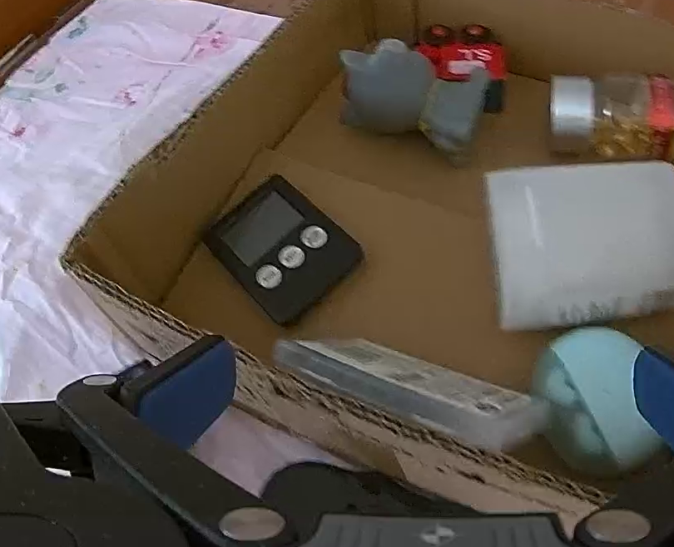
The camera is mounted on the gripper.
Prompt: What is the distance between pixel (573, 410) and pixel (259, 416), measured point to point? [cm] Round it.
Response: 13 cm

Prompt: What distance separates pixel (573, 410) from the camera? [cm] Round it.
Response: 21 cm

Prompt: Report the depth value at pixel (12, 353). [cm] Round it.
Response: 31 cm

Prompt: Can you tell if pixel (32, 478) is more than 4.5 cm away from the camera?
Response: yep

